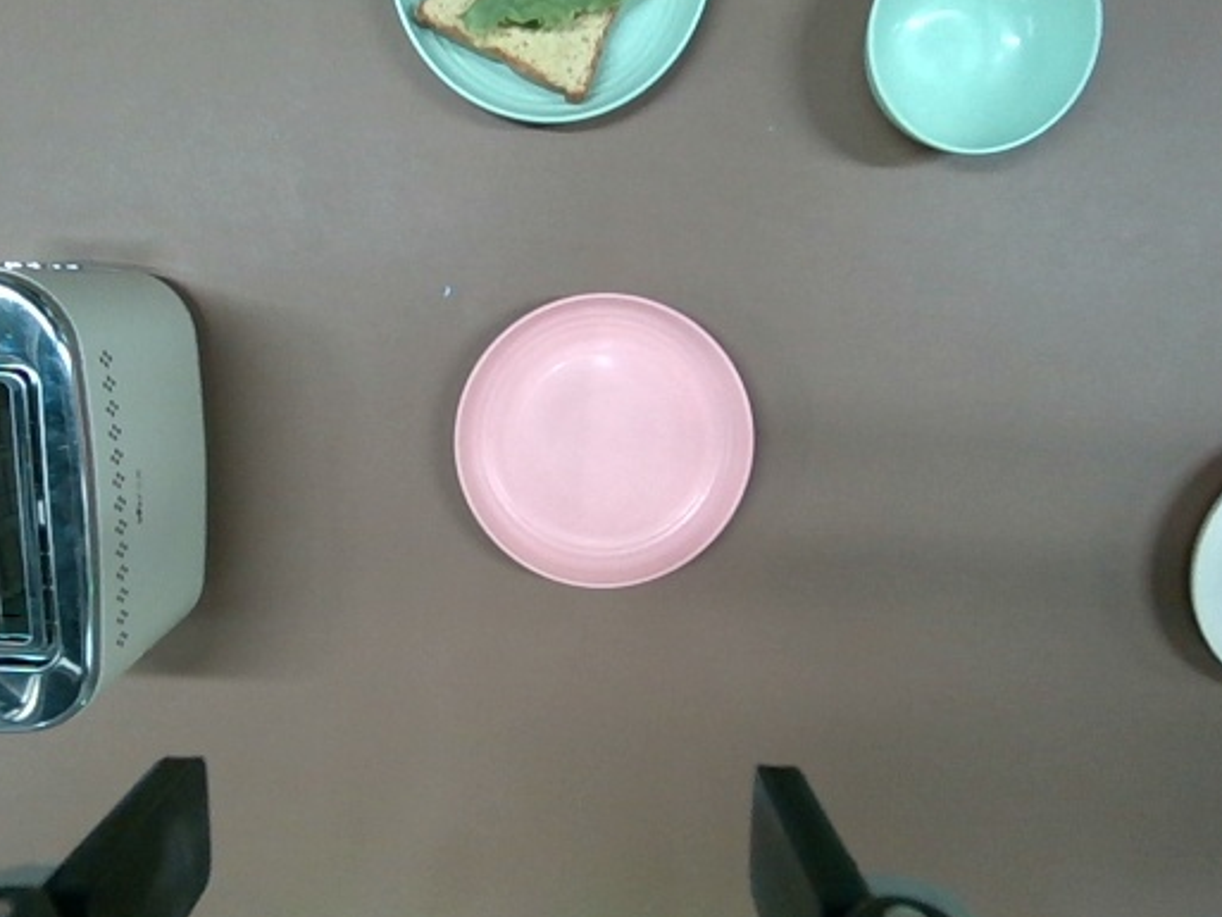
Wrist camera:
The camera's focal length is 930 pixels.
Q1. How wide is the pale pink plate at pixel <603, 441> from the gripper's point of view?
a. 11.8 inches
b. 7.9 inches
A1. b.

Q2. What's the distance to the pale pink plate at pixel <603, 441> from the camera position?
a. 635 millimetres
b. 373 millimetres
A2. a.

